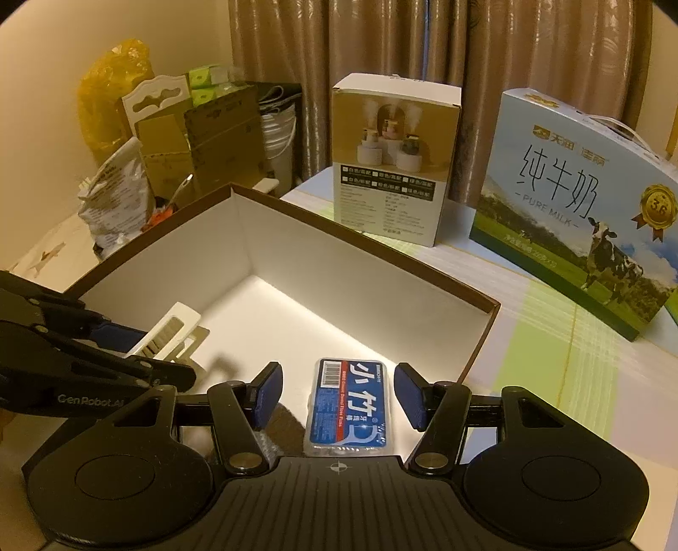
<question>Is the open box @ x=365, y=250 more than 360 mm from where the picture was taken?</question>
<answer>no</answer>
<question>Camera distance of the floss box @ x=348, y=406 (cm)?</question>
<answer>I'd estimate 20.2 cm.</answer>
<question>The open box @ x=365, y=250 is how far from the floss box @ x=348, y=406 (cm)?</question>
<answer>That's roughly 10.6 cm.</answer>
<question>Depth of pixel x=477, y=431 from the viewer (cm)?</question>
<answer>20.8 cm from the camera.</answer>
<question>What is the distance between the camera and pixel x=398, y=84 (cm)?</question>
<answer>That's 28.6 cm.</answer>
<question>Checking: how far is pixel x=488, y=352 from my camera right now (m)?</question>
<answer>It's roughly 0.278 m from the lens.</answer>
